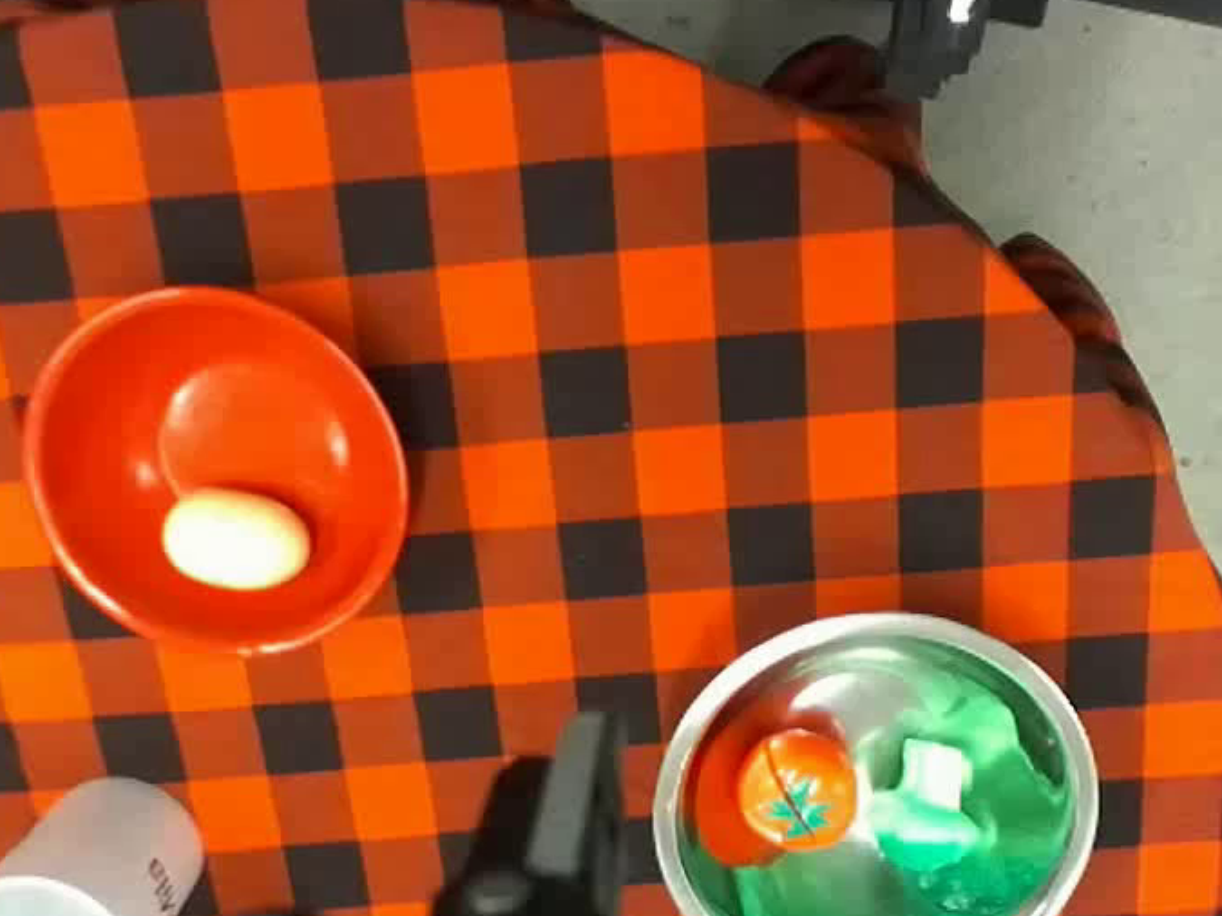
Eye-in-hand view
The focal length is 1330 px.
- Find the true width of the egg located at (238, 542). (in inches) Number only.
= 1.8
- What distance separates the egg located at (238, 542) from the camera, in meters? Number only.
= 0.586
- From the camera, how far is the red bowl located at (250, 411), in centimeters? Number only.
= 61.3
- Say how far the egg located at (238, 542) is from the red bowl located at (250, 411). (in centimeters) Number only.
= 6.7
